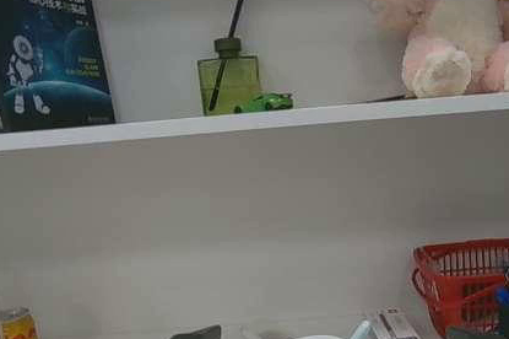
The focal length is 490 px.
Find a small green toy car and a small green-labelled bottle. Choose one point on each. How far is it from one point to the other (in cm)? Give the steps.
Small green toy car: at (265, 100), depth: about 57.7 cm
Small green-labelled bottle: at (241, 87), depth: about 71.8 cm
Offset across the image: about 7.4 cm
Depth offset = 71.8 - 57.7 = 14.1 cm
Straight-line distance = sqrt(offset across the image^2 + depth offset^2) = sqrt(7.4^2 + 14.1^2) = 15.9 cm
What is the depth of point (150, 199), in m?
0.79
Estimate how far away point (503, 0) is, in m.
0.66
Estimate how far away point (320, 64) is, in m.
0.76
